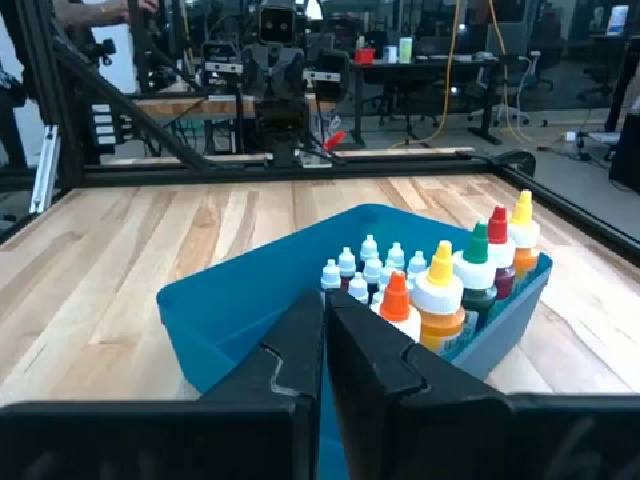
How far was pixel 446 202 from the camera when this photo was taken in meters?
0.645

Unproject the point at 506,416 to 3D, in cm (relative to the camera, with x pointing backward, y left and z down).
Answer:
(-3.8, -1.6, 1.5)

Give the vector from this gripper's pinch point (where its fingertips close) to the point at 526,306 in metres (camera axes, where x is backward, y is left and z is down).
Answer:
(-0.202, -0.140, 0.027)

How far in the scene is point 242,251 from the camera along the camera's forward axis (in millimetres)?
504

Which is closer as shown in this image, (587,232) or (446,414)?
(446,414)

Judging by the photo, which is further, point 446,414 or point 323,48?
point 323,48

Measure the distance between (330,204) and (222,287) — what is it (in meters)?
0.341

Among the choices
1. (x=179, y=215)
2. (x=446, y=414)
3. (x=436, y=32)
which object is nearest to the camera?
(x=446, y=414)

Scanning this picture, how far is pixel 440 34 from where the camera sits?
336.4 cm

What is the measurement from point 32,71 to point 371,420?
86.0 centimetres

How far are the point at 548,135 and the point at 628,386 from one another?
13.481ft

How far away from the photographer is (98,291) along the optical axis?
0.423m

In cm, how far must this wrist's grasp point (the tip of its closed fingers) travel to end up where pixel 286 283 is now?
27.1

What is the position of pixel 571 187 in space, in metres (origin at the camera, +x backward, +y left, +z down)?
(-3.013, -1.680, -0.354)

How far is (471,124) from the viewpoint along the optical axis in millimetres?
4040

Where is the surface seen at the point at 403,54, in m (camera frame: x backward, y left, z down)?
(-3.062, -0.574, -1.296)

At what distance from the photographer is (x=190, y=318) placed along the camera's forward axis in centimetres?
31.5

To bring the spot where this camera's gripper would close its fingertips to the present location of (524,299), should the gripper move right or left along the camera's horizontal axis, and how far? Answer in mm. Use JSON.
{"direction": "right", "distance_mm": 132}

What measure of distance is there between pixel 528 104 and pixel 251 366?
453.5cm

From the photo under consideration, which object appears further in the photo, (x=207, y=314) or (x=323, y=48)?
(x=323, y=48)

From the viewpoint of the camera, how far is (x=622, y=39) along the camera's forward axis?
3.654m

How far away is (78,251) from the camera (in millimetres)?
517

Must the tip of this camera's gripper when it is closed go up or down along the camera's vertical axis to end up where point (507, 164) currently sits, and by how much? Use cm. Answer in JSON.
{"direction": "up", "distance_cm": 15.1}

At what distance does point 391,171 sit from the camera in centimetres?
78.2

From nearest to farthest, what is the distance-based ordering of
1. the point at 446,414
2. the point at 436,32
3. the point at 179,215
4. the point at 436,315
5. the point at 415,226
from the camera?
the point at 446,414, the point at 436,315, the point at 415,226, the point at 179,215, the point at 436,32

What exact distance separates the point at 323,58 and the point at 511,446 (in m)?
0.567

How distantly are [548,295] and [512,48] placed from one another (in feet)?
12.293
